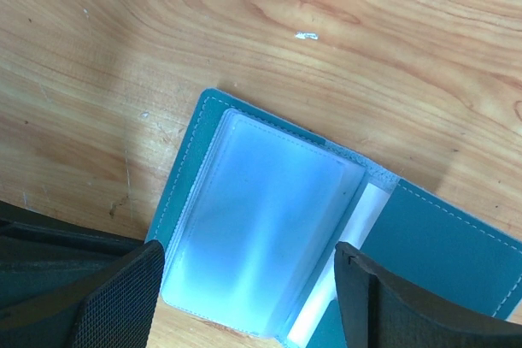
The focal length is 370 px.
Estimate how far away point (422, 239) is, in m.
0.139
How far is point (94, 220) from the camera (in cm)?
18.6
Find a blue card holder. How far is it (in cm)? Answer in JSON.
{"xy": [272, 192], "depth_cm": 15.7}
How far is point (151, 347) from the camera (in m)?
0.206
